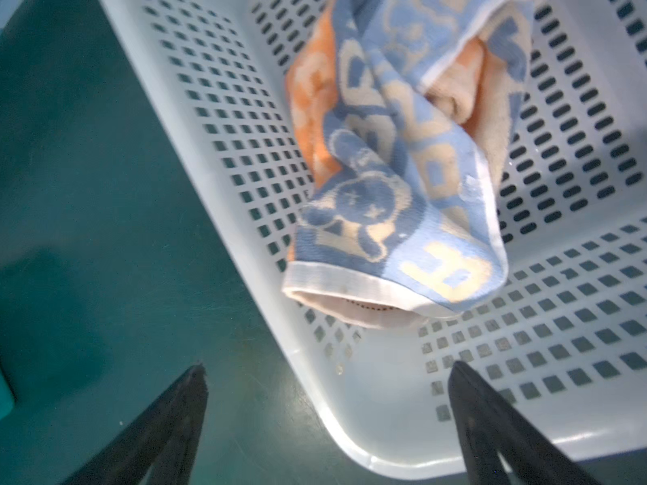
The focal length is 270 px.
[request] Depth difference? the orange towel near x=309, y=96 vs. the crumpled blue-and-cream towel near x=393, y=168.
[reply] about 28 mm
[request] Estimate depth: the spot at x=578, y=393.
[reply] about 123 mm
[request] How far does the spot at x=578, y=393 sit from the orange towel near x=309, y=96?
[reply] about 200 mm
